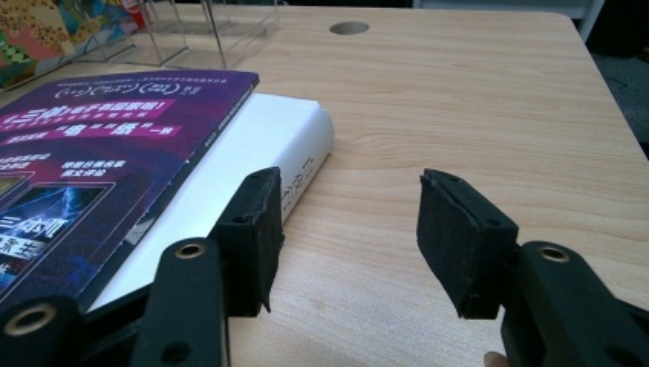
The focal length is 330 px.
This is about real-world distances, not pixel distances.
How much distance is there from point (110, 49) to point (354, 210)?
400 mm

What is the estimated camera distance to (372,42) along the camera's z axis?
0.377 m

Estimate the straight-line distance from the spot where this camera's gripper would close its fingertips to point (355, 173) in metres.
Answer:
0.105

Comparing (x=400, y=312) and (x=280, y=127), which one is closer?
(x=400, y=312)

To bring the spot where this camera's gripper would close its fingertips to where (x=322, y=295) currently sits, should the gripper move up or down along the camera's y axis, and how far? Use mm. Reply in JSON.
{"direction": "down", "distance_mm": 46}

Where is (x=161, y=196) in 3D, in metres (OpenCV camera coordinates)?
(-0.072, 0.006, 0.147)

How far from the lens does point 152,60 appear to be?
1.231 ft

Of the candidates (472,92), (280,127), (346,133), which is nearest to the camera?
(280,127)

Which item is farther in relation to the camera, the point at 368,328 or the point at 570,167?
the point at 570,167

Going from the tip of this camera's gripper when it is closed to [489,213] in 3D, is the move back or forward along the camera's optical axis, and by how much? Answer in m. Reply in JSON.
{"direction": "back", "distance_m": 0.037}

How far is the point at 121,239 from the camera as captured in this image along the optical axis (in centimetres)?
12.9

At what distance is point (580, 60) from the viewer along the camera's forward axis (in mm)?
310

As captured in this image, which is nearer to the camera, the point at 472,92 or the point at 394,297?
the point at 394,297

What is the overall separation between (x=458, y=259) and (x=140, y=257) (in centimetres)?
11.7

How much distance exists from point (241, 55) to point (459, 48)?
0.774 feet

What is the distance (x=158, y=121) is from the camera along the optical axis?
7.58 inches

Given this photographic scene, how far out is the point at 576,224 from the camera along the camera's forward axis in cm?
17.5

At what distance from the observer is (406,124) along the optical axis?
9.95 inches

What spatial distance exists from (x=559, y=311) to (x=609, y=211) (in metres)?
0.173

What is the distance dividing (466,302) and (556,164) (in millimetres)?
179

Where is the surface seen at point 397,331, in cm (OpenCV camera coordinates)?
(3.1, 6.3, 14.1)

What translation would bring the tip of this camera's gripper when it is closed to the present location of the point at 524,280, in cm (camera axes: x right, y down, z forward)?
(3.1, 1.3, -4.7)

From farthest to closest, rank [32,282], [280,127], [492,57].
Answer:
[492,57]
[280,127]
[32,282]

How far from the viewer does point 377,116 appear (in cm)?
26.3

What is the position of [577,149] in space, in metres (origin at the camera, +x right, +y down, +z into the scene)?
(0.169, -0.023, 0.219)

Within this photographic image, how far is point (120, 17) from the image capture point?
0.440 m

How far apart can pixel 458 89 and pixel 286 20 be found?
278mm
